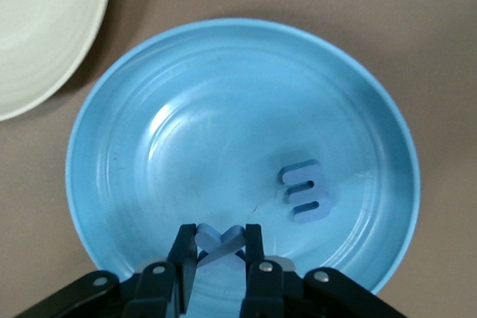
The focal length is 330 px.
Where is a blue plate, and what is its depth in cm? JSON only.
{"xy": [122, 132], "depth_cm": 19.6}
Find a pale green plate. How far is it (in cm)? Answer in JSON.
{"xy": [22, 14], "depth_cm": 19.0}
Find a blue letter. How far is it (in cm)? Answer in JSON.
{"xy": [220, 243], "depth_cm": 14.8}
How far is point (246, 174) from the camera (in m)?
0.203
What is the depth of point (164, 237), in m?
0.217
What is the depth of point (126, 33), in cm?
19.0
